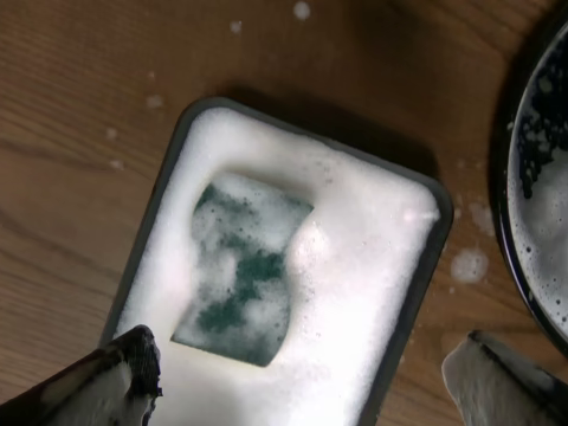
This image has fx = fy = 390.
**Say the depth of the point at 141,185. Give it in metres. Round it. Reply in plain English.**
The depth is 0.28 meters.

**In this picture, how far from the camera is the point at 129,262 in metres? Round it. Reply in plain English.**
Around 0.27 meters.

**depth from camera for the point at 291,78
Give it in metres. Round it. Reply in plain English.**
It's roughly 0.28 meters from the lens.

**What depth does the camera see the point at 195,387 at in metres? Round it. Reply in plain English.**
About 0.27 meters.

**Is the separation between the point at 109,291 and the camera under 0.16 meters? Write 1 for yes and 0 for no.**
0

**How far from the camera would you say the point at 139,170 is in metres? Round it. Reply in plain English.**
Close to 0.28 meters.

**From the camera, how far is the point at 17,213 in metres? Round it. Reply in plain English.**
I'd say 0.28 meters.

